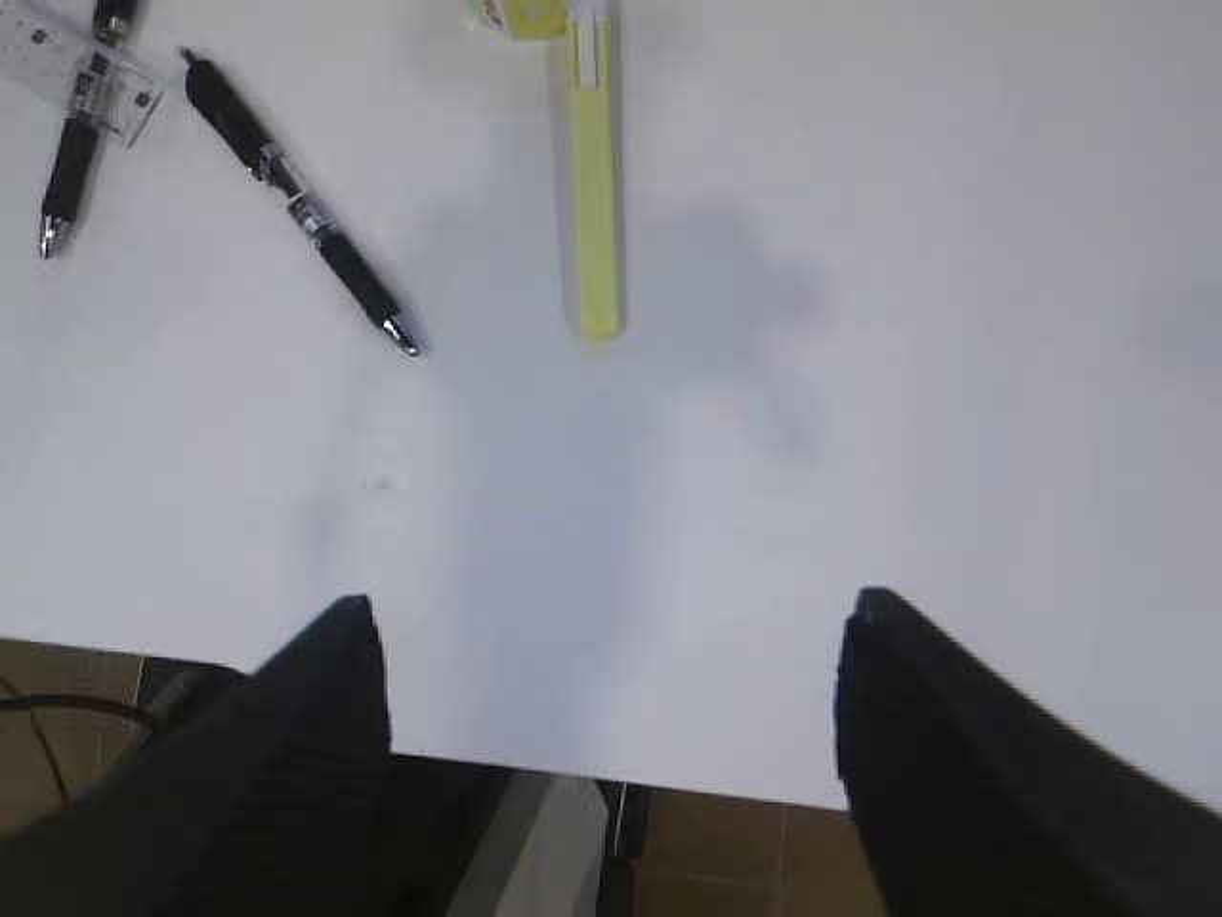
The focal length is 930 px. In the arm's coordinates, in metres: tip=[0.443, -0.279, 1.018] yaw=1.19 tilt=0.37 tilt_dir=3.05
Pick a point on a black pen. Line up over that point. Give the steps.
Black pen: pixel (210, 90)
Spot straight below the gripper: (661, 447)
Gap right in the picture: about -0.171 m
Gap up in the picture: about 0.134 m
Picture right, in the arm's axes = (cos(yaw), sin(yaw)) = (cos(1.19), sin(1.19)) = (0.372, 0.928)
Picture up, in the arm's axes = (-sin(yaw), cos(yaw)) = (-0.928, 0.372)
Move = gap right * picture right + gap up * picture up = -0.171 * (0.372, 0.928) + 0.134 * (-0.928, 0.372) = (-0.188, -0.109) m
New position = tip + move = (0.443, -0.279) + (-0.188, -0.109) = (0.255, -0.388) m
Length of the move = sqrt((-0.188)^2 + (-0.109)^2) = 0.217 m
Lined up before moving (within 0.02 m)? 0.217 >= 0.02, so no
